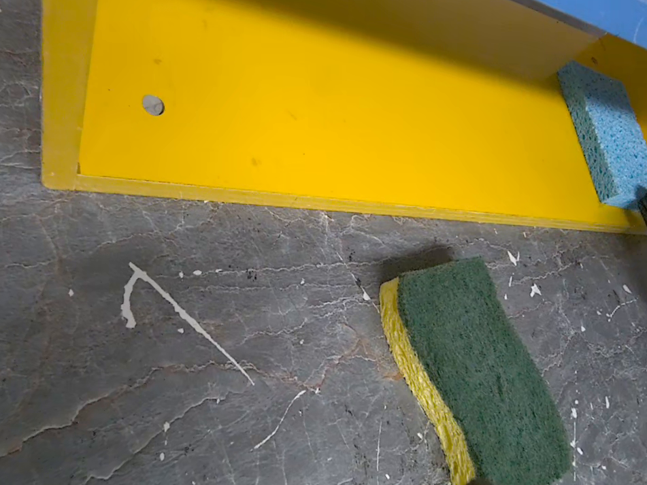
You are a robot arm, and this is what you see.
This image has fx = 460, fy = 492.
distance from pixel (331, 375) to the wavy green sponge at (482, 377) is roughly 75 millimeters
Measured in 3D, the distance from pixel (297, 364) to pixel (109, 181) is 110 millimeters.
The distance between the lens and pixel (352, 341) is 226 millimeters.
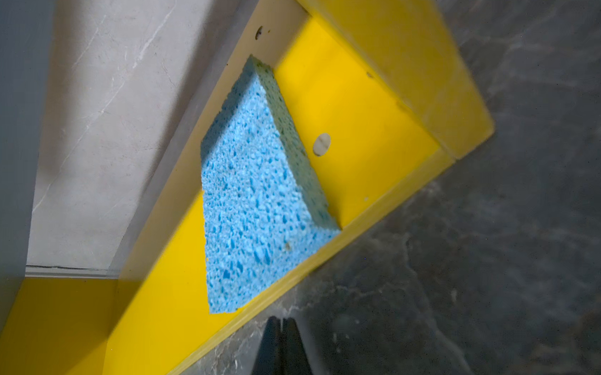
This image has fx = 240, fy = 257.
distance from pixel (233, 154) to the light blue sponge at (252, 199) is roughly 38 millimeters
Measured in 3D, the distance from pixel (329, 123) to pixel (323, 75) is 26 millimeters.
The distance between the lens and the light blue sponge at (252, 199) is 105 millimeters.
